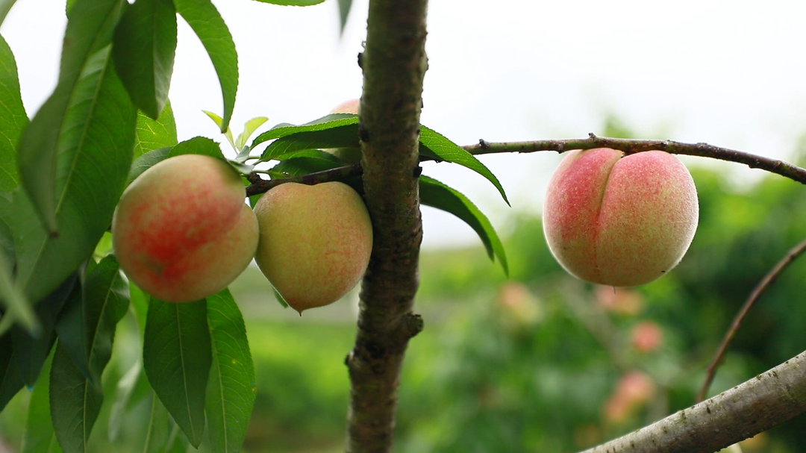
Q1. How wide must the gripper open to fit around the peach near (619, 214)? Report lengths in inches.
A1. 2.8 in.

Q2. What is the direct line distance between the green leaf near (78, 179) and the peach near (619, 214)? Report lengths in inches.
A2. 9.2 in.

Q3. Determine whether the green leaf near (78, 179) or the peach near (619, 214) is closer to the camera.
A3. The green leaf.

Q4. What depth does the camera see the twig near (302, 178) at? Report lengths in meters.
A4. 0.413 m.

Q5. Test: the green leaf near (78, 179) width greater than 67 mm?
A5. No.

